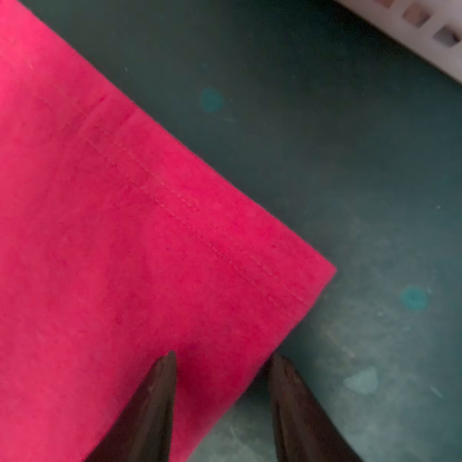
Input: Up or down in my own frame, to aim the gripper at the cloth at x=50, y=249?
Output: up
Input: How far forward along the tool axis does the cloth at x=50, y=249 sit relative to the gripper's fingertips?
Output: around 27 mm
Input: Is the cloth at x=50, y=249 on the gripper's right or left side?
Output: left
